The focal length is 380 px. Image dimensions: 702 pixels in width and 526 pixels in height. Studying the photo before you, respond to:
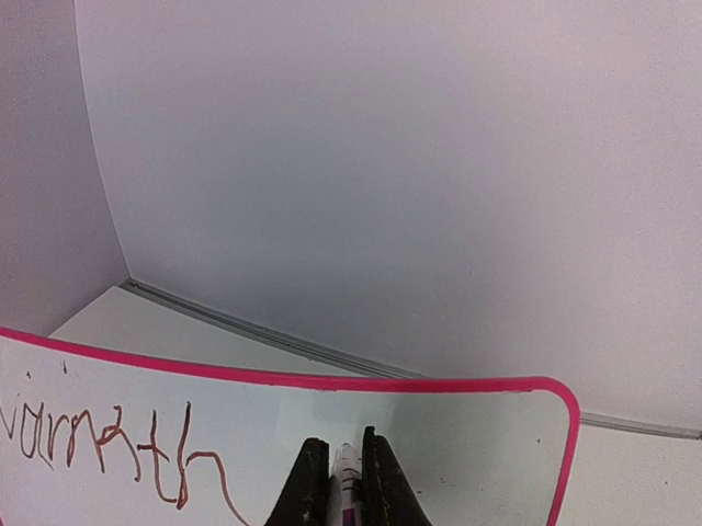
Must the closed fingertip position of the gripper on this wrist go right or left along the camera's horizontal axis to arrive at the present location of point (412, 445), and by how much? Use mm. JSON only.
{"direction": "right", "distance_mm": 30}

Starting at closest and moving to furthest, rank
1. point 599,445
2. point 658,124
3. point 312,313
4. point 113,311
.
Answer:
point 658,124, point 599,445, point 312,313, point 113,311

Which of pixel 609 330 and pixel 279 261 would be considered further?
pixel 279 261

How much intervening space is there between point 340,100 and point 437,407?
1.099ft

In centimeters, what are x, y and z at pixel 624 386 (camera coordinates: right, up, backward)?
(38.5, -16.7, -40.0)

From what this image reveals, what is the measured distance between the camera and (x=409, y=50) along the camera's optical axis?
0.33 meters

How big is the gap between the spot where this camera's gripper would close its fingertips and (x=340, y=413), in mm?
70

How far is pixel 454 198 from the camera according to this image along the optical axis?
1.277 ft

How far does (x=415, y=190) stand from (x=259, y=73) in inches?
9.06

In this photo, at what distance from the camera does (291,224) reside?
1.635 feet

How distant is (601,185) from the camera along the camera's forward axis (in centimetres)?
31.3

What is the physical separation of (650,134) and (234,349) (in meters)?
0.61

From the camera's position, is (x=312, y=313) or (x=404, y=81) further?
(x=312, y=313)

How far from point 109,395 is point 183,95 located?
0.43 meters

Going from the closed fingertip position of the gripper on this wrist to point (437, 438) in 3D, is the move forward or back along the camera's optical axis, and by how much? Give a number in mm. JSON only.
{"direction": "forward", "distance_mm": 63}

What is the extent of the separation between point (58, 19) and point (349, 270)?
67.8 cm

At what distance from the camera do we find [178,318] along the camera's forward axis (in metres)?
0.62

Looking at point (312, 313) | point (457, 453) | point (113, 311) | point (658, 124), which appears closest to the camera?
point (457, 453)

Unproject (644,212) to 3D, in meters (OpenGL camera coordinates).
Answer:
(0.311, 0.054, -0.302)

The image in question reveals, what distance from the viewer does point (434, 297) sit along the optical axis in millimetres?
462

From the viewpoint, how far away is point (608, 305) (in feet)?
1.20

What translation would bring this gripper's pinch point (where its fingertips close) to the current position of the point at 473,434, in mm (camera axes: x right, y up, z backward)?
(58, -27, -61)

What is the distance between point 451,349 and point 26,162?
0.75 m

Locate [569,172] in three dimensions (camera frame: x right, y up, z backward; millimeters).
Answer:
(225, 91, -322)

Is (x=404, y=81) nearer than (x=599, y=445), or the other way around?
(x=404, y=81)

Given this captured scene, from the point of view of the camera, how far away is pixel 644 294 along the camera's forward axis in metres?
0.34

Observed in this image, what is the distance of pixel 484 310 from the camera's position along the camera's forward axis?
441 millimetres
